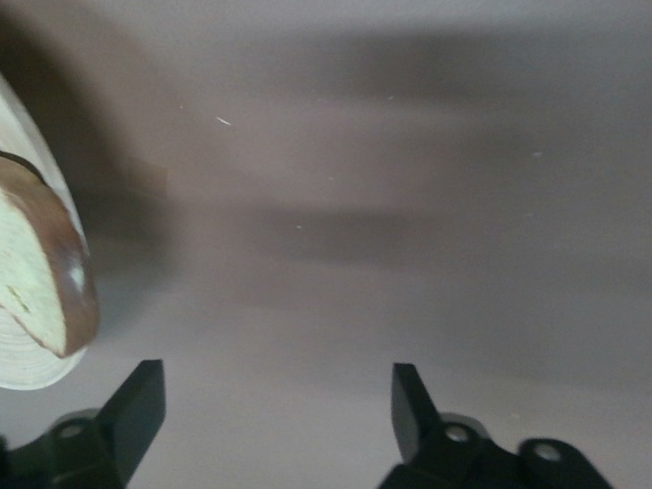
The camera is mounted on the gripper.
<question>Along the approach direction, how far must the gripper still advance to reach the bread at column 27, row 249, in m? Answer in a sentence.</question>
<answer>Along where the gripper points, the separation between its tips and the bread at column 27, row 249 is 0.096 m.</answer>
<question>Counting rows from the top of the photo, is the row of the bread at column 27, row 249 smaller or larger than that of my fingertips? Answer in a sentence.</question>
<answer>The row number is smaller for the bread at column 27, row 249.</answer>
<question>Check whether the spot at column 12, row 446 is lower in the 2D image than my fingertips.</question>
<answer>Yes.</answer>
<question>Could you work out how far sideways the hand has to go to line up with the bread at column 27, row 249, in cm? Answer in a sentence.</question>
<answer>Lining my fingers up with the bread at column 27, row 249 takes a sideways move of 15.3 cm to the left.</answer>
